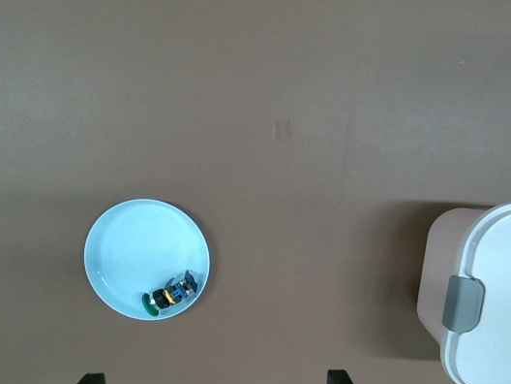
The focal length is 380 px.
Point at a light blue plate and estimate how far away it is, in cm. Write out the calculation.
Pixel: (144, 241)
Opposite edges: (84, 259), (209, 259)
Apparent span = 209 - 84 = 125 px
True span ≈ 18.8 cm
Distance from the camera = focal length · true span / apparent span = 380 · 18.8 / 125 = 57.2 cm
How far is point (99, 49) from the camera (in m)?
0.512
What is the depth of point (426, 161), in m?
0.541
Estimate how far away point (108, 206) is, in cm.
55.8
